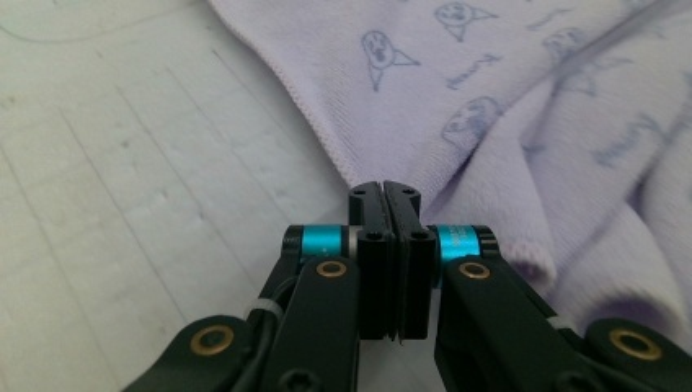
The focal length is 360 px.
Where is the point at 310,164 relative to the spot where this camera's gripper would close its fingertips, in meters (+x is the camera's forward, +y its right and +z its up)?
(0.011, -0.022, 0.019)

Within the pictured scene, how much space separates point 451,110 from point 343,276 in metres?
0.093

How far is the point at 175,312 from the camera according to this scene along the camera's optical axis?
0.319 ft

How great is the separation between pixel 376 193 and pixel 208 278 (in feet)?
0.179

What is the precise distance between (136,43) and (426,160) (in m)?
0.126

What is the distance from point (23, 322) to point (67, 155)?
0.053m

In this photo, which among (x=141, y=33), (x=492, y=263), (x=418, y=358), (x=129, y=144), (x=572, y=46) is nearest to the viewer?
(x=492, y=263)

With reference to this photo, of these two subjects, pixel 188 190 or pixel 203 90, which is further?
pixel 203 90

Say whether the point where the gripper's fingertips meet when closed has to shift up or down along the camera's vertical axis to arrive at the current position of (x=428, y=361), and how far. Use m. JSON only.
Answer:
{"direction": "down", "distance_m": 0.038}

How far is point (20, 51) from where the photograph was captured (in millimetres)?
135

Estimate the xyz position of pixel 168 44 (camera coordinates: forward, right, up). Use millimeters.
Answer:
(145, -73, 62)

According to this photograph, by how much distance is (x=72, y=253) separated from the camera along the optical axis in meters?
0.101

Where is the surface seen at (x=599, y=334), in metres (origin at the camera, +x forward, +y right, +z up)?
(0.057, 0.041, -0.022)

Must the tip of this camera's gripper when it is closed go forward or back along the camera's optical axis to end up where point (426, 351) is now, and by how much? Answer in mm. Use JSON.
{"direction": "back", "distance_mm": 18}

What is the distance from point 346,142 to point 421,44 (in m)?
0.079

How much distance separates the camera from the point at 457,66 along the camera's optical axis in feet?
0.514

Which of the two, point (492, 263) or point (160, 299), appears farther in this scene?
point (160, 299)

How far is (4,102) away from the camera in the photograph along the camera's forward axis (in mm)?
123

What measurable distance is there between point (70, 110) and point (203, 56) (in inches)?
2.02

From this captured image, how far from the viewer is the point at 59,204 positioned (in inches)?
4.25

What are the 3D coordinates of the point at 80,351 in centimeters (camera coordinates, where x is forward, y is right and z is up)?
(9.0, -6.8, -4.0)

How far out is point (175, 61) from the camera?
0.141m

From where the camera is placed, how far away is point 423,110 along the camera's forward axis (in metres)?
0.135

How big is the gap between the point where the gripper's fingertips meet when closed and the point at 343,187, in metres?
0.015

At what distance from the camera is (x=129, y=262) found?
4.03 inches

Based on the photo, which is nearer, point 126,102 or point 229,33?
point 126,102

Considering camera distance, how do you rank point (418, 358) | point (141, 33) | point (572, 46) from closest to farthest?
point (418, 358)
point (141, 33)
point (572, 46)
